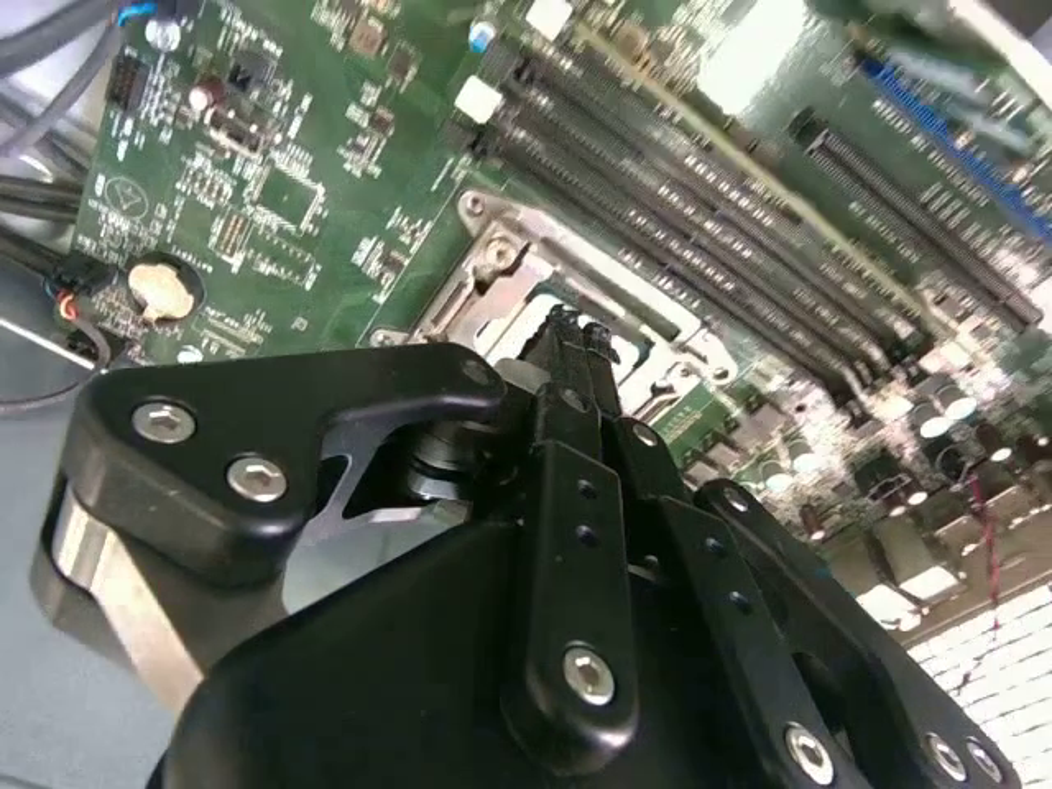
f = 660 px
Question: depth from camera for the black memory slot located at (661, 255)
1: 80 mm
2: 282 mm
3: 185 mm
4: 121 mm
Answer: 3

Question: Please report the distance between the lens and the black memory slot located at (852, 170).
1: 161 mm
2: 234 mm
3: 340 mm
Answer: 1

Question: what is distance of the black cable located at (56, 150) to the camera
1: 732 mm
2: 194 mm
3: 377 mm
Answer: 2

